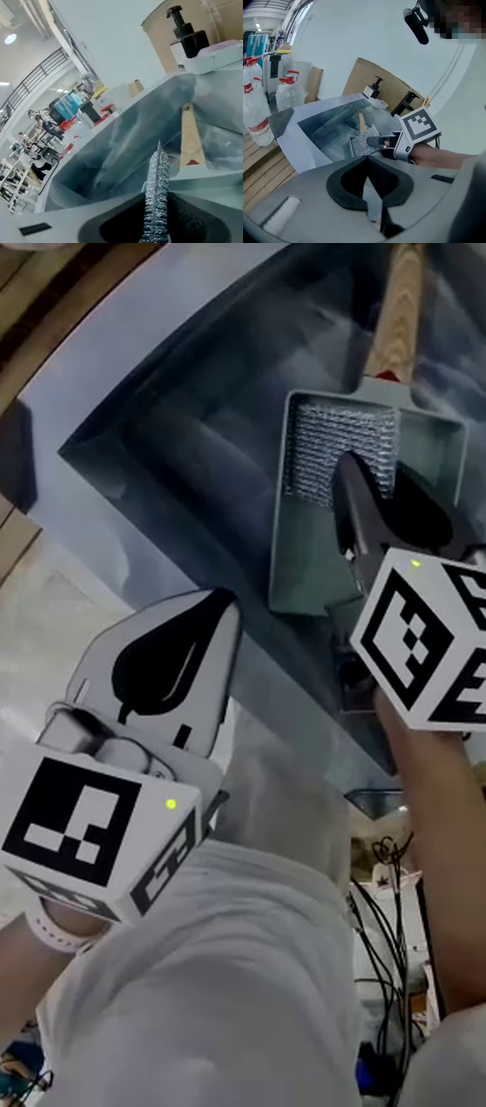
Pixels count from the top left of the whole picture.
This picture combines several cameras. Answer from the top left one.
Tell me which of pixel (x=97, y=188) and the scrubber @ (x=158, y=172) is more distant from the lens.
Pixel (x=97, y=188).

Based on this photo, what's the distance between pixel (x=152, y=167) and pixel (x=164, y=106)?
6.8 inches.

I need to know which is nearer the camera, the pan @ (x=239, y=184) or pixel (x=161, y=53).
The pan @ (x=239, y=184).

